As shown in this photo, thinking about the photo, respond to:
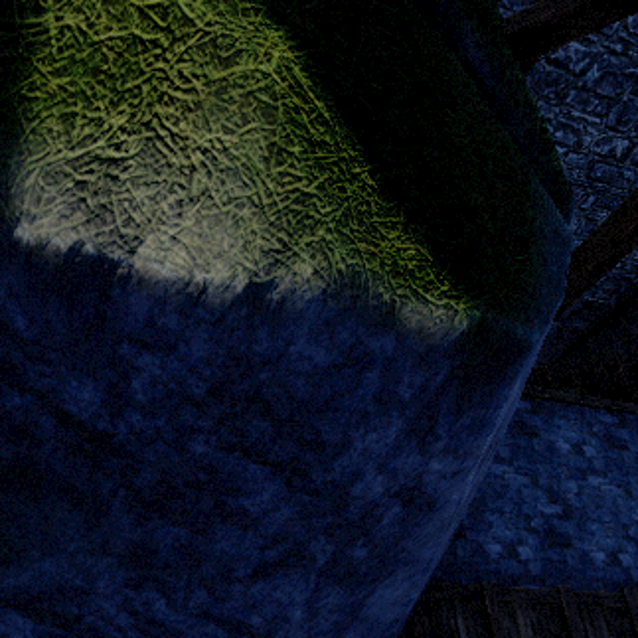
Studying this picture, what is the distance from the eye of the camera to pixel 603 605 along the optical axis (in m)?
6.99

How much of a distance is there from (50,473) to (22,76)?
75.4 inches

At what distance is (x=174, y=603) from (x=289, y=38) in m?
3.17

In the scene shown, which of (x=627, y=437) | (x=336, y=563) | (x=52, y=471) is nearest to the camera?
(x=52, y=471)

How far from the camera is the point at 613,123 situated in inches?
386

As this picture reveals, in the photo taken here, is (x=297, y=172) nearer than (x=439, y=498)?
Yes

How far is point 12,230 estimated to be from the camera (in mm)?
2696

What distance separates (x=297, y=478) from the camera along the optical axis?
11.4 ft

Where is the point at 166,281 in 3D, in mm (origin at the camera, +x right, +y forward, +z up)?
(-680, 2818, 146)

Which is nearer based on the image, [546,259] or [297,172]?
[297,172]

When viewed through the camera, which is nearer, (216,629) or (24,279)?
(24,279)

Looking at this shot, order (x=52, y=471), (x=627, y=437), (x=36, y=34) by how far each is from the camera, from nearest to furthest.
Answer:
(x=36, y=34)
(x=52, y=471)
(x=627, y=437)

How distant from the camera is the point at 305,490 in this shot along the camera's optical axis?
352 cm

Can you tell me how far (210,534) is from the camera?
3.55 metres

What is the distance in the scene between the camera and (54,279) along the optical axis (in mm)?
2804

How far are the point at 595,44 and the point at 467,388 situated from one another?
6904 mm

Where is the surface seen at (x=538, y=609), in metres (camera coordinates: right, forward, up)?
(2.39, 6.64, -3.19)

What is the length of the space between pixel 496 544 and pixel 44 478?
17.7 feet

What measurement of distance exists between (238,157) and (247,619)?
2.90 m

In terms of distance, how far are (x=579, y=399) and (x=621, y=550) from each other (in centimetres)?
214

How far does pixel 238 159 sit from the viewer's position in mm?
2896

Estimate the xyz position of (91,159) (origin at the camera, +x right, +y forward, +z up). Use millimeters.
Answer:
(-973, 2777, 650)

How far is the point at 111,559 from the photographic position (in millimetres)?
3466
